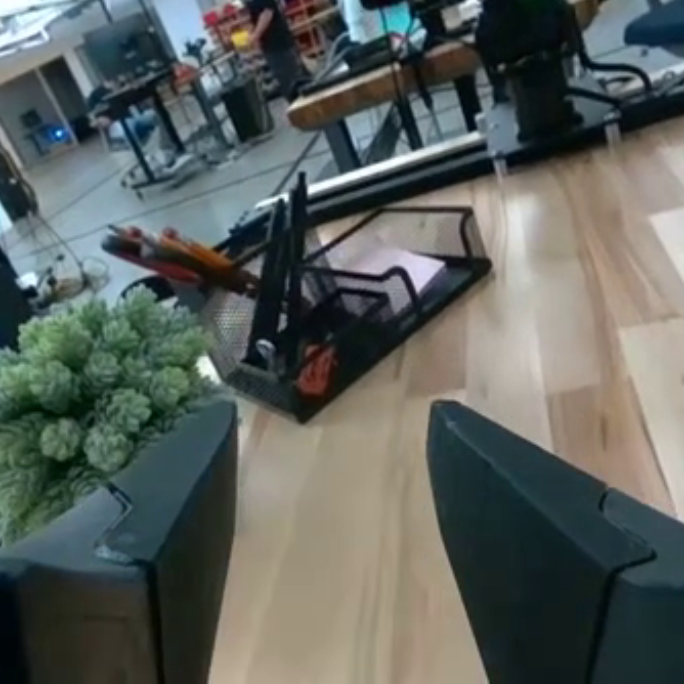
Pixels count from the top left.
gripper axis vs the organizer near (365, 308): inside 5cm? Answer yes or no.
no
What's the remaining forward stroke to the organizer near (365, 308)? In cm, please. Digits only.
35.6
